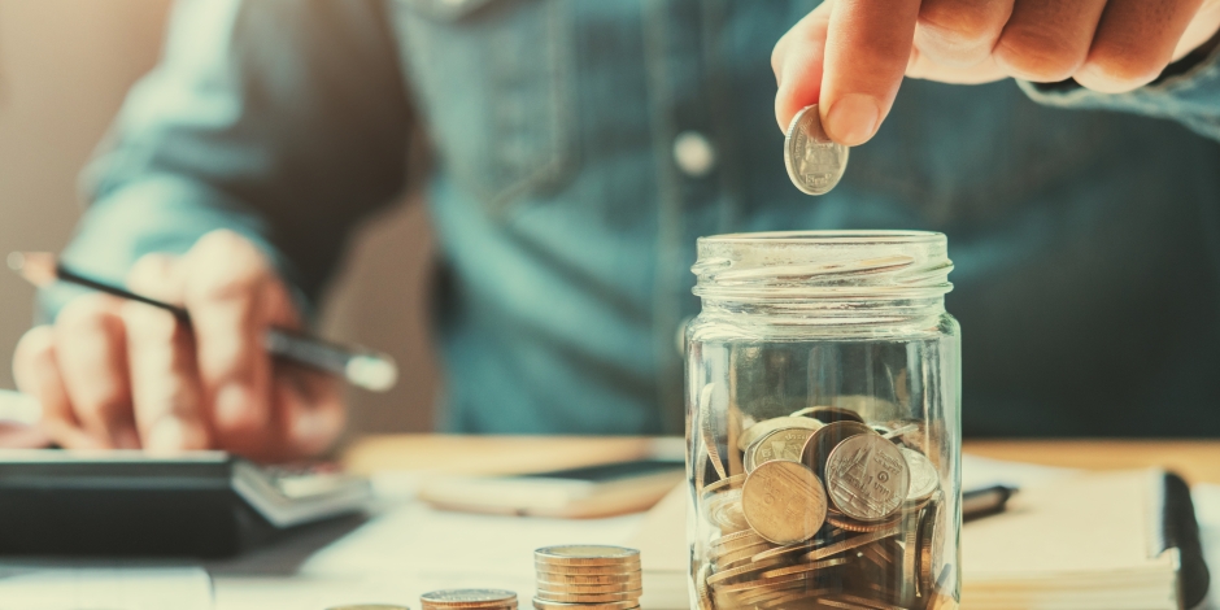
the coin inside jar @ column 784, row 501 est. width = 2 cm
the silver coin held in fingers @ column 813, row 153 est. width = 2 cm
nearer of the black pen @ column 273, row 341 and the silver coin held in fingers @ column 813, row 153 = the silver coin held in fingers
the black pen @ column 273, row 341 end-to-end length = 15 cm
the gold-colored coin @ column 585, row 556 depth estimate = 40 cm
